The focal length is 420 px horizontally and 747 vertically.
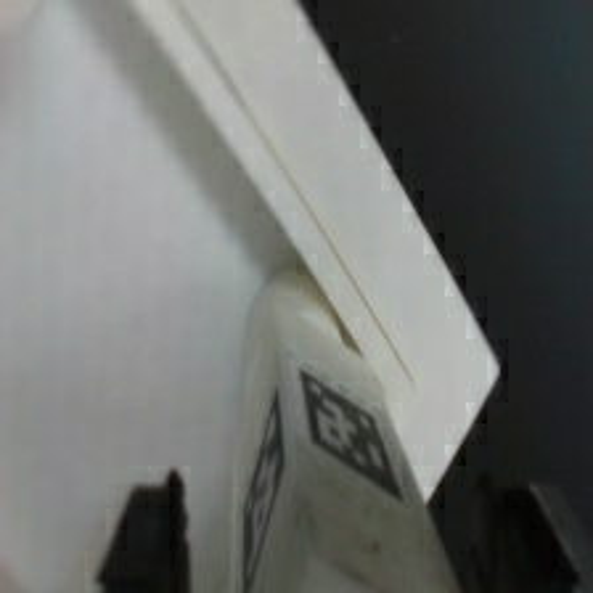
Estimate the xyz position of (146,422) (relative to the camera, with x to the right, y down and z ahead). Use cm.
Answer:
(-5.5, 2.6, 15.0)

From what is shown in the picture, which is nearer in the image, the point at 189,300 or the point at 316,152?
the point at 316,152

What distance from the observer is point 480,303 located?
0.160 m

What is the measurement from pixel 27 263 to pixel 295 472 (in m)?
0.115

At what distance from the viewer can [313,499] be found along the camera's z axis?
61mm

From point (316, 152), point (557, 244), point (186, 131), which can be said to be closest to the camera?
point (316, 152)

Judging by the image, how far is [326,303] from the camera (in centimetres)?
12.9

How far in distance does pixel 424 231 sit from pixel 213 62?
65 millimetres

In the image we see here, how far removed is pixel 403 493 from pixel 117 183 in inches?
4.17

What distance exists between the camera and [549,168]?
0.507ft

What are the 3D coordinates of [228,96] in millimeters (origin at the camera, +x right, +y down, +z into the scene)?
(-19, -29, 109)

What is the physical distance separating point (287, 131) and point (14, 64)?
85 millimetres

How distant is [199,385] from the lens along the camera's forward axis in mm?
150

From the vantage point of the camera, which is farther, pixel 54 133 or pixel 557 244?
pixel 557 244

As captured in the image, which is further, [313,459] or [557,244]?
[557,244]

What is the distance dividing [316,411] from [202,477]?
8.2 centimetres

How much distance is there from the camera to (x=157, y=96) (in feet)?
0.436

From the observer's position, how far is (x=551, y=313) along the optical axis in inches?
6.48

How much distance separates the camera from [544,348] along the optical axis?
0.167m

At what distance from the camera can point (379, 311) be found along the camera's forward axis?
0.124 metres

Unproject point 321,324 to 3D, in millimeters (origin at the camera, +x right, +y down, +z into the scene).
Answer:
(6, 5, 123)

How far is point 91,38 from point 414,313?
10.9cm

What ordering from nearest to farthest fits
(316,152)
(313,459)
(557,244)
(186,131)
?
(313,459) < (316,152) < (186,131) < (557,244)
